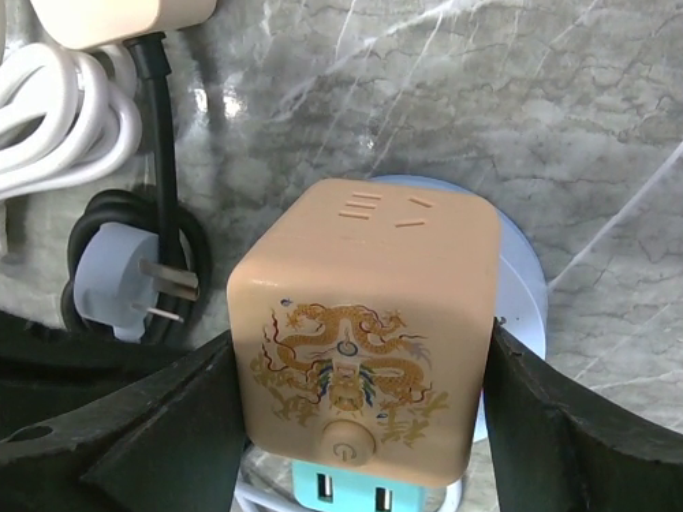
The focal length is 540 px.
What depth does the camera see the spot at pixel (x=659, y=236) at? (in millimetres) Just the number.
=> 163
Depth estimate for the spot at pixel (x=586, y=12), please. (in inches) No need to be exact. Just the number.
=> 6
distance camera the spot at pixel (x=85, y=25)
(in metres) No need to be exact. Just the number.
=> 0.17
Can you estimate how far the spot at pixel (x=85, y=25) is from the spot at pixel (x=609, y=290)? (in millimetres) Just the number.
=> 186
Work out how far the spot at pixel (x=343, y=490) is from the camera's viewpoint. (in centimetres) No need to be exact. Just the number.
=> 15
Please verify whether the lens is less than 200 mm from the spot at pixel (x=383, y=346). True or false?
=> True
